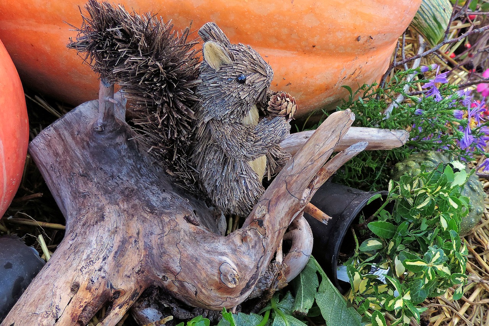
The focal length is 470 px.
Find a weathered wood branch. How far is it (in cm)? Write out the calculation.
Position in the image: (352, 138)
Opposite edges: (280, 143), (408, 136)
Size in pixels = sqrt((408 - 280)**2 + (143 - 136)**2) = 128 px
True size ~ 15.3 cm
Distance = focal length * true size / size in pixels = 470 * 15.3 / 128 = 56.2 cm
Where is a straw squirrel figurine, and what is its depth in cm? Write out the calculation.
Position in the image: (190, 102)
Opposite edges: (90, 0), (264, 190)
Size in pixels = sqrt((264 - 90)**2 + (190 - 0)**2) = 258 px
True size ~ 23.1 cm
Distance = focal length * true size / size in pixels = 470 * 23.1 / 258 = 42.1 cm
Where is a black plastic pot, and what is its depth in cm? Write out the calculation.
Position in the image: (338, 225)
Opposite edges: (327, 276), (348, 187)
Size in pixels = sqrt((348 - 327)**2 + (276 - 187)**2) = 91 px
True size ~ 10.2 cm
Distance = focal length * true size / size in pixels = 470 * 10.2 / 91 = 52.7 cm
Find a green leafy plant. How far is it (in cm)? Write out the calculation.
Position in the image: (410, 247)
Opposite edges: (372, 323), (451, 167)
Size in pixels = sqrt((451 - 372)**2 + (323 - 167)**2) = 175 px
True size ~ 17.3 cm
Distance = focal length * true size / size in pixels = 470 * 17.3 / 175 = 46.5 cm
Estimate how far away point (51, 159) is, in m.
0.502
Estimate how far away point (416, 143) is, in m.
0.611
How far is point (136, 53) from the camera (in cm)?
39.9
